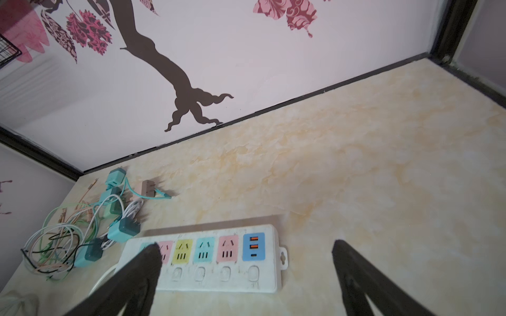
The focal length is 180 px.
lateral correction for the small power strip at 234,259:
left
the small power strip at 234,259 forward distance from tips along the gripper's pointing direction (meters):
0.101
